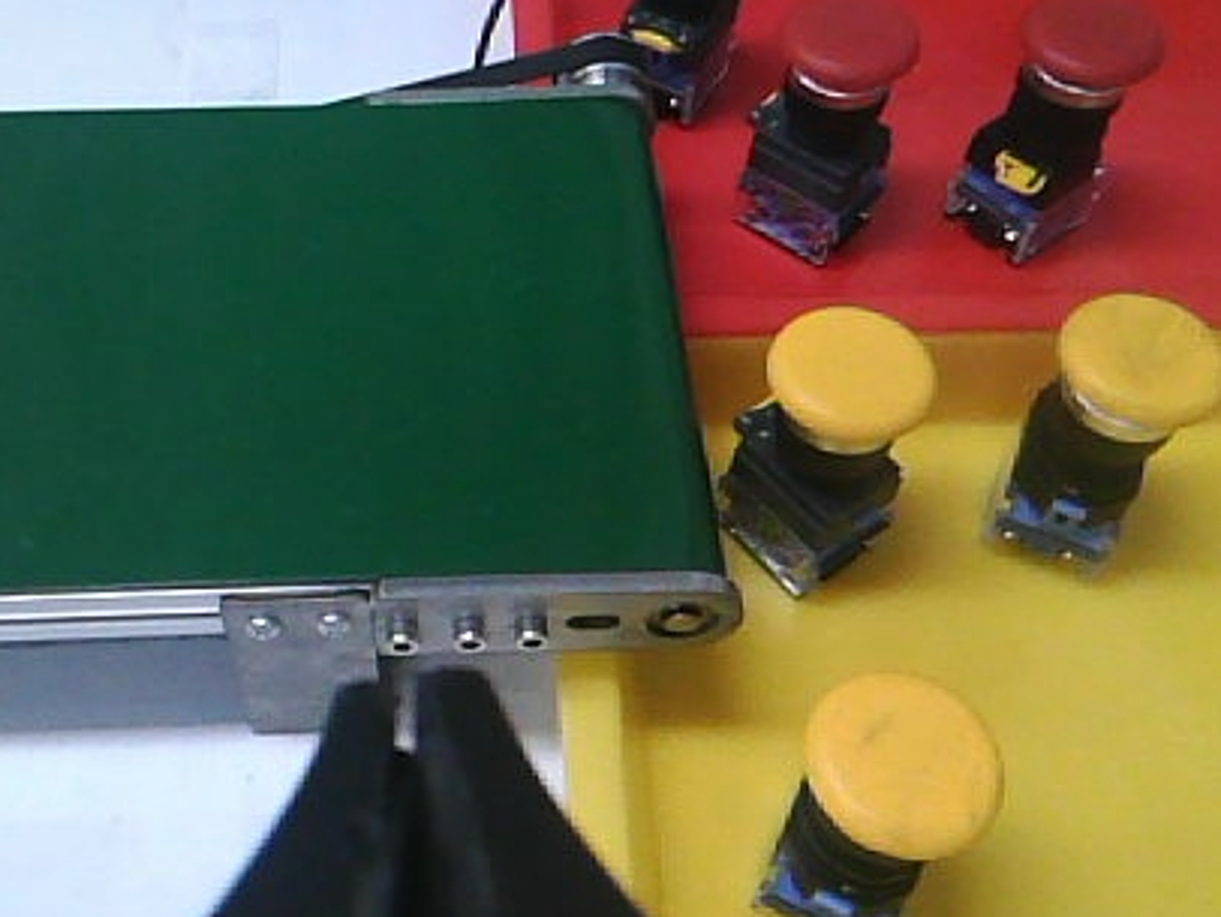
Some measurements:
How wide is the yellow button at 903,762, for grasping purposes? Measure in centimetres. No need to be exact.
~4 cm
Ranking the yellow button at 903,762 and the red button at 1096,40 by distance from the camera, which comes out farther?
the red button
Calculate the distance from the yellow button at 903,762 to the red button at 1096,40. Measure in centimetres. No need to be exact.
~22 cm
